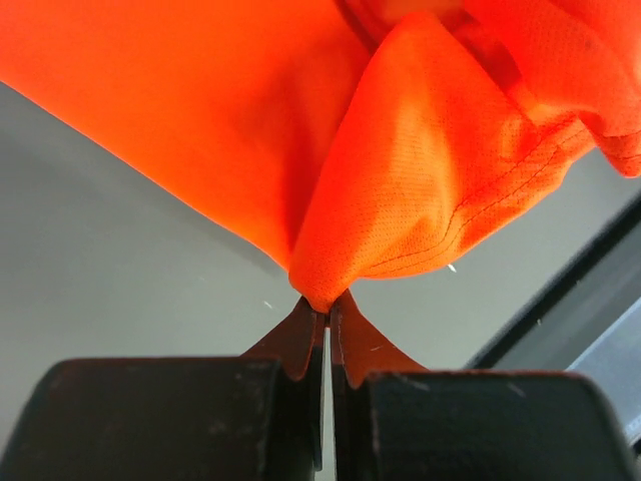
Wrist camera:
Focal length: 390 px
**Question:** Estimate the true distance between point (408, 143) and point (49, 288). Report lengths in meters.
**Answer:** 0.182

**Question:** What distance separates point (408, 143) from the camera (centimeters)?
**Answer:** 13.4

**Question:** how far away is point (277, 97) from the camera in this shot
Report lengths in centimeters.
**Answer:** 17.8

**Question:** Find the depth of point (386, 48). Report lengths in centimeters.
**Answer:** 15.0

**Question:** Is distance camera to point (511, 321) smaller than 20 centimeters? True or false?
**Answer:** false

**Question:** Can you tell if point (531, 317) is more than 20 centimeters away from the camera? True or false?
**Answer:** true

